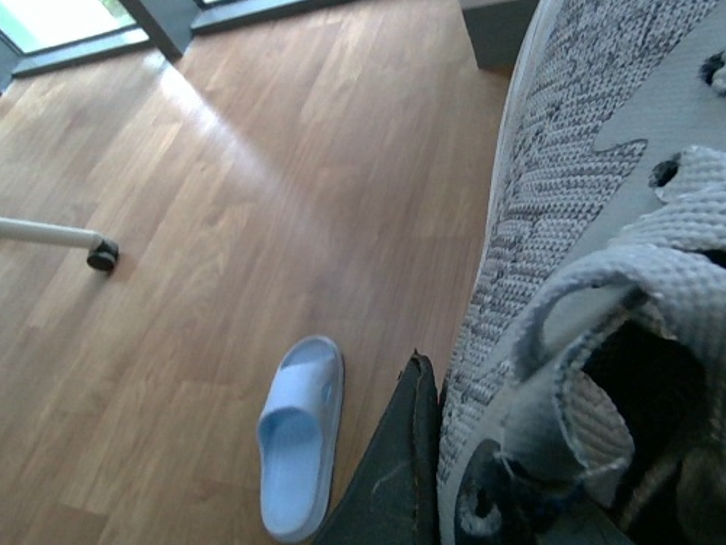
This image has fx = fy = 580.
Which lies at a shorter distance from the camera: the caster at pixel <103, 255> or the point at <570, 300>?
The point at <570, 300>.
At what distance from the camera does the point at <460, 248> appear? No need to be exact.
73 cm.
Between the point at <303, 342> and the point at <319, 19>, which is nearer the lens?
The point at <303, 342>.
